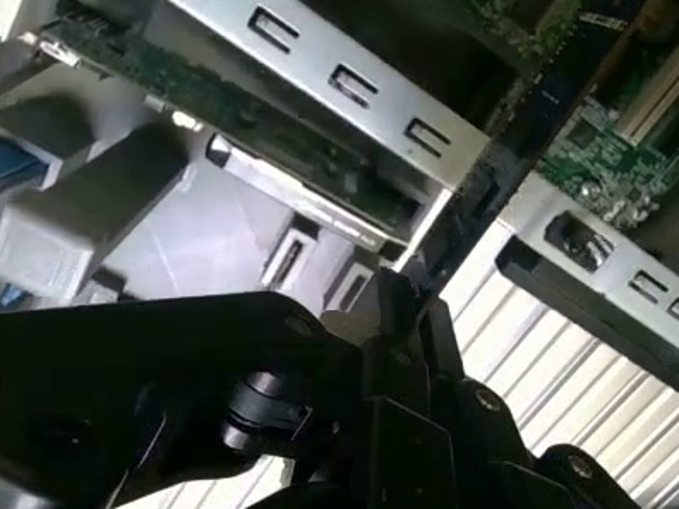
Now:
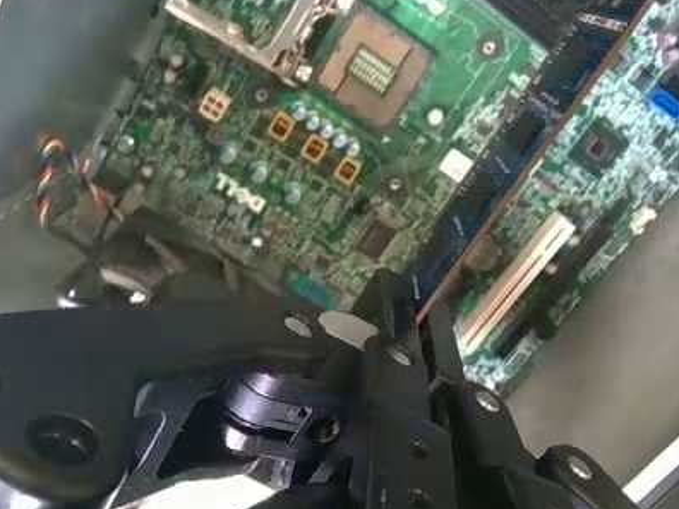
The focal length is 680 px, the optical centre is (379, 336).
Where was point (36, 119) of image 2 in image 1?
out of view
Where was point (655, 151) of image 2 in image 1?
out of view
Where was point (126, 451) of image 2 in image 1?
on the gripper
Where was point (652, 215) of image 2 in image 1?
out of view
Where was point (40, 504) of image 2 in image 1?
on the gripper
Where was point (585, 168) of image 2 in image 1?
out of view
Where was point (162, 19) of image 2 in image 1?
out of view
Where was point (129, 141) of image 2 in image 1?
out of view
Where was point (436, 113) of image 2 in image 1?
out of view
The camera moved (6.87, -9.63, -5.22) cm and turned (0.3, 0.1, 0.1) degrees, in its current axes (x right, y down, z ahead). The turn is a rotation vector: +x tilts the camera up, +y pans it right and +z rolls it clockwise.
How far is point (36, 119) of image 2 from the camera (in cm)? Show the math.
In image 1: out of view, so can't triangulate
Depth: about 23.6 cm
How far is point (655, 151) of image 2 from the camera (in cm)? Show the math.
In image 1: out of view, so can't triangulate
Depth: about 32.8 cm
